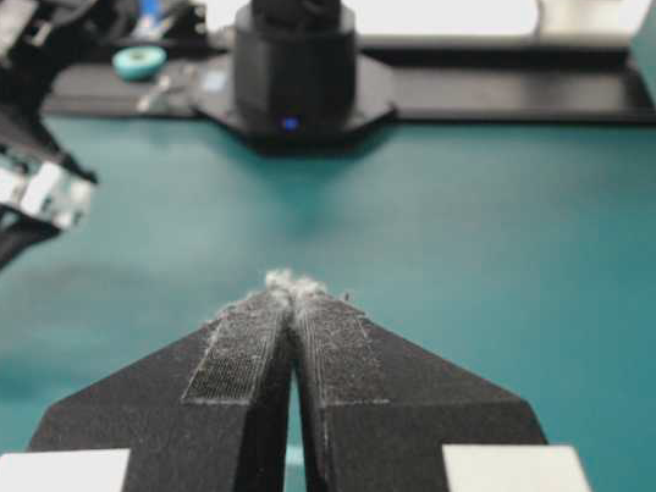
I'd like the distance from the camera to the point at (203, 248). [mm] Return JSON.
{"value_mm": 595}
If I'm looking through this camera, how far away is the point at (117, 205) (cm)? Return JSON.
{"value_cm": 64.7}
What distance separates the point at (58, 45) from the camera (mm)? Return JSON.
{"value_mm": 497}
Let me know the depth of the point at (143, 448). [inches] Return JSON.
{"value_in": 2.5}
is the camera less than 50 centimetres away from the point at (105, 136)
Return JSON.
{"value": false}
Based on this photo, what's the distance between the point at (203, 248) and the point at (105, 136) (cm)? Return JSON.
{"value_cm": 21.9}
